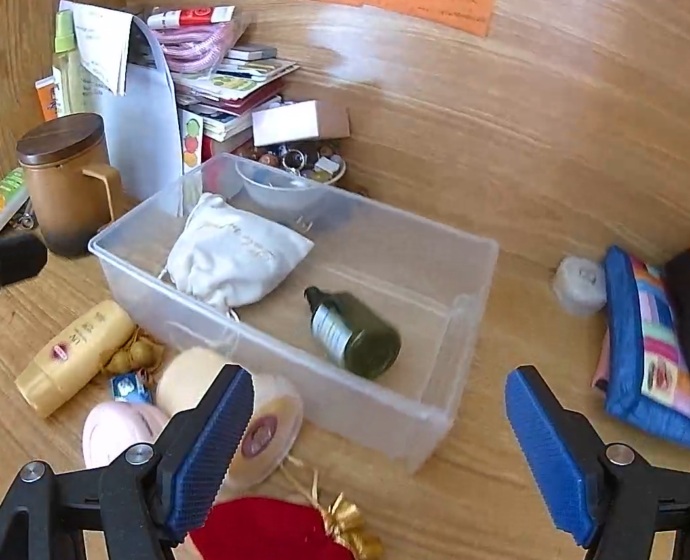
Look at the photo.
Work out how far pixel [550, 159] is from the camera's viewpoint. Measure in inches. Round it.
It's 13in away.
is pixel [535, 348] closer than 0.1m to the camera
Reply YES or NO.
NO
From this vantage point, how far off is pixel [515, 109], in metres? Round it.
0.32m, roughly.
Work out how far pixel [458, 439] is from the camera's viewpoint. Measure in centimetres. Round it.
It's 25cm away.
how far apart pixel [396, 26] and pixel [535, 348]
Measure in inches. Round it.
It comes to 12in.
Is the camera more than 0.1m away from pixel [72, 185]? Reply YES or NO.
YES
